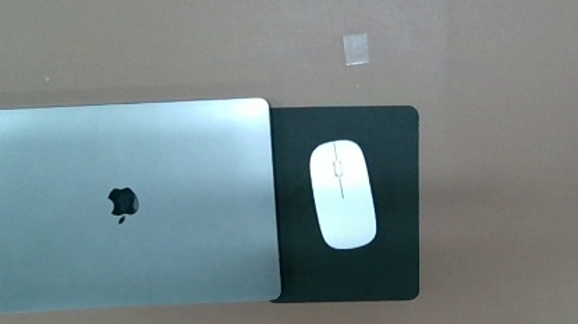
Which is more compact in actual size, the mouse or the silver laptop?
the mouse
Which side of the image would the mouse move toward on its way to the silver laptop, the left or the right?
left
